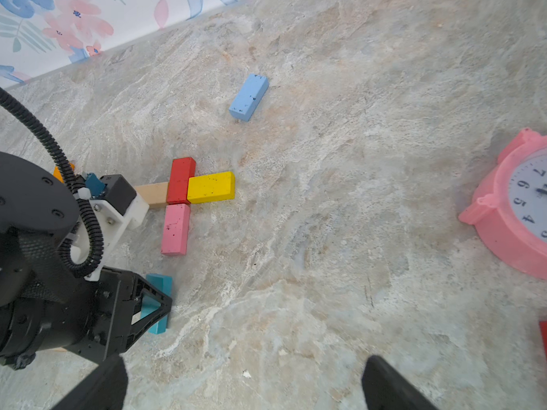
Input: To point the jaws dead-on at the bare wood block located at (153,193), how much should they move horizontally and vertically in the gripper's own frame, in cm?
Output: left by 13.2 centimetres, down by 4.9 centimetres
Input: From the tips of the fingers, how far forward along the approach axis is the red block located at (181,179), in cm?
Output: 28.3 centimetres
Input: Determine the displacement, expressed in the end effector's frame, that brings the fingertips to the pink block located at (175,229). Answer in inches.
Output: left by 3.7 inches, down by 3.0 inches, forward by 9.3 inches
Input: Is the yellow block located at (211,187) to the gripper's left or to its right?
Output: left
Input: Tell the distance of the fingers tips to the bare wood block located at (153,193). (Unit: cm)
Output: 31.5 centimetres
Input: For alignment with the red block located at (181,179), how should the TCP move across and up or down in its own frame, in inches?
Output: left by 3.6 inches, down by 1.2 inches
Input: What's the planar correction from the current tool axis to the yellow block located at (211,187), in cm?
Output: left by 4.9 centimetres, down by 3.3 centimetres
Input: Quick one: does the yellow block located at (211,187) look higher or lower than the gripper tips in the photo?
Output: higher
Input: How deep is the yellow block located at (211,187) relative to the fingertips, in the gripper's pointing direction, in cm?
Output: 26.1 centimetres
